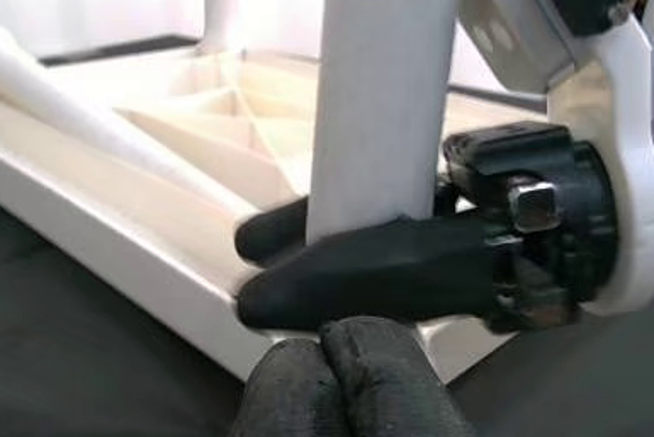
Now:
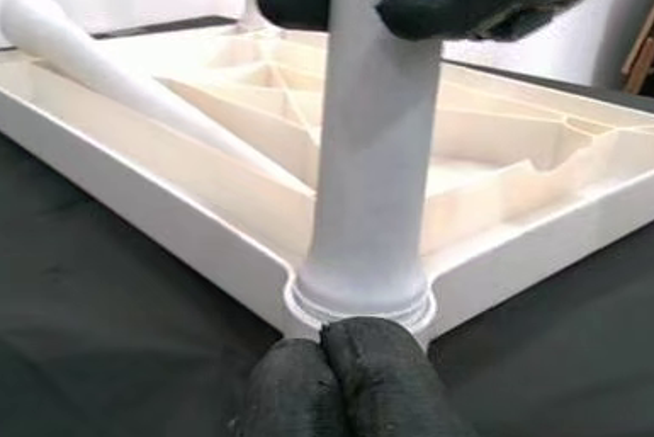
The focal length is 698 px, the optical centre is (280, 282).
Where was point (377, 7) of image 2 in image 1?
moved
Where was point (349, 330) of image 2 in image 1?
on the gripper
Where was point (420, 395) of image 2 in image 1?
on the gripper
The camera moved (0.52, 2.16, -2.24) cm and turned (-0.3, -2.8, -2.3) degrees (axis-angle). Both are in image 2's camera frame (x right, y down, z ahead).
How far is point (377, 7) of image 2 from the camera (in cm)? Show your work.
Same point in image 1: it moved, so can't triangulate
Depth by eye ≈ 17.4 cm
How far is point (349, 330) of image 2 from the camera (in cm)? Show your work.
Same point in image 1: it moves with the camera, so can't triangulate
Depth by eye ≈ 9.2 cm
